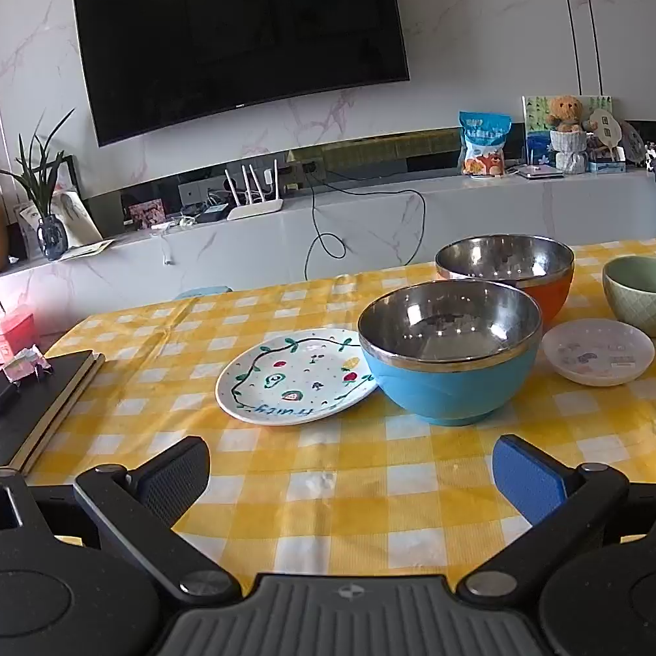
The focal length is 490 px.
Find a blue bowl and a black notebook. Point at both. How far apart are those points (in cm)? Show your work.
Blue bowl: at (465, 330), depth ≈ 34.9 cm
Black notebook: at (12, 442), depth ≈ 32.9 cm
Offset across the image ≈ 37.8 cm
Depth offset = 34.9 - 32.9 = 2.0 cm
Straight-line distance = √(offset across the image² + depth offset²) = √(37.8² + 2.0²) = 37.9 cm
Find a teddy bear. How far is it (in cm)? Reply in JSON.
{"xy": [566, 109], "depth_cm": 149.8}
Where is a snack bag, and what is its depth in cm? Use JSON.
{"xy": [483, 133], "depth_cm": 162.4}
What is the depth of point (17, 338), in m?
1.577
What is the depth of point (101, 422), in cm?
38.6
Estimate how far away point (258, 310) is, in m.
0.565
